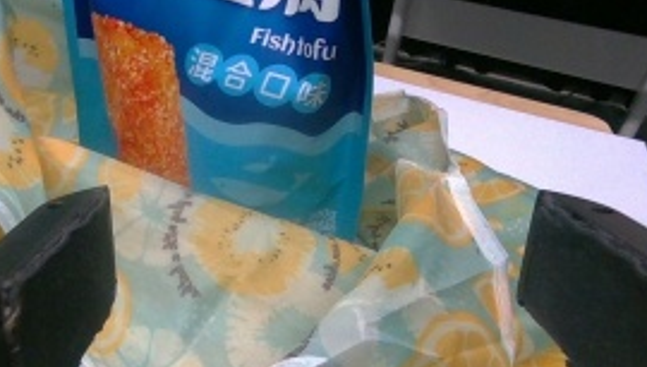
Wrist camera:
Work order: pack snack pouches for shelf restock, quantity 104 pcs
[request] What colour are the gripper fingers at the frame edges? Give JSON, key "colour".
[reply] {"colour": "black"}
[request] How far does the point at [295, 327] lie from the point of view of this shot? Answer in cm. Round it. Spell it out.
[reply] eighteen centimetres
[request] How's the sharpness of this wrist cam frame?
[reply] Soft and slightly blurry
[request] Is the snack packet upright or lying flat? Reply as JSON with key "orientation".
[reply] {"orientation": "upright"}
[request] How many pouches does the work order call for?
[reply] The work order calls for 104 pcs.
[request] camera to the blue Fishtofu snack bag at [219, 39] distance pls
Answer in cm. Round it. Spell it out.
[reply] twenty centimetres
